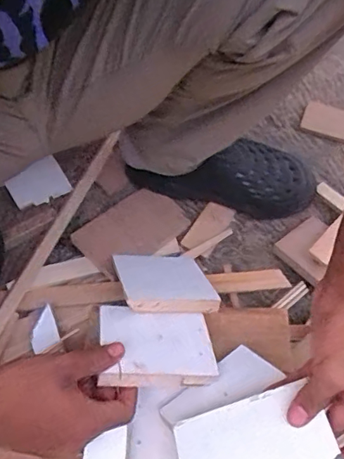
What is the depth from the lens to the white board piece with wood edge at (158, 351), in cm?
48.8
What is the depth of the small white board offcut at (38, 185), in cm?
71.5
